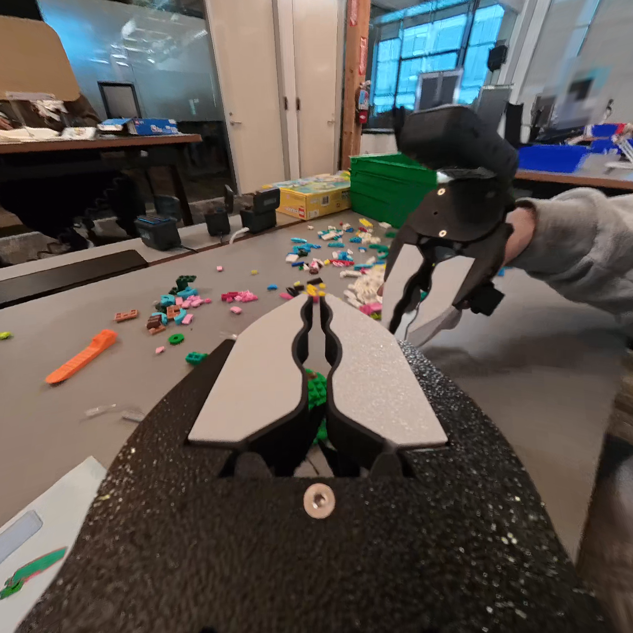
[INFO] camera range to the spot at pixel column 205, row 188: 3.783m
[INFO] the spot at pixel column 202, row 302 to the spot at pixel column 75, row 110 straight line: 2.198m
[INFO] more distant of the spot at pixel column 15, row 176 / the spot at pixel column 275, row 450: the spot at pixel column 15, row 176
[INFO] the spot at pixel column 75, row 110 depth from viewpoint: 1.620m
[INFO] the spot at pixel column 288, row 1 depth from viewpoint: 3.387m
